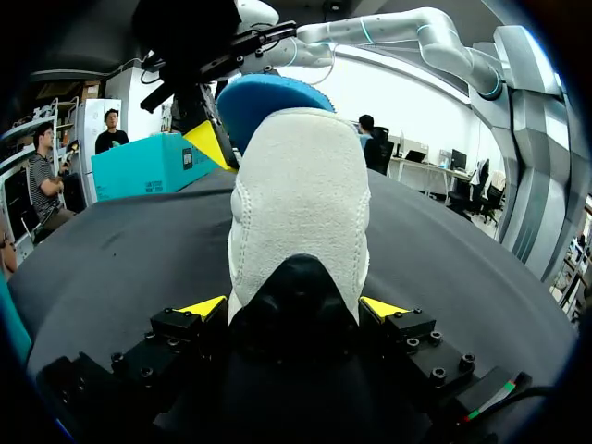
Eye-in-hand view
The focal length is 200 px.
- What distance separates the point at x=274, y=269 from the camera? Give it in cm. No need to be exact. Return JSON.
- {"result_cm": 8}
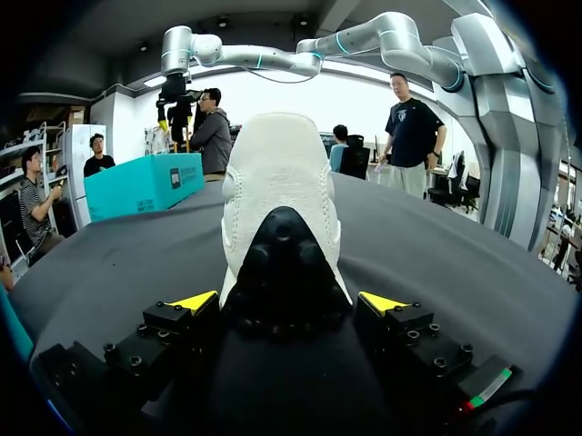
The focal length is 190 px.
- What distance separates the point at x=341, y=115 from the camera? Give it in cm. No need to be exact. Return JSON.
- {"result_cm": 294}
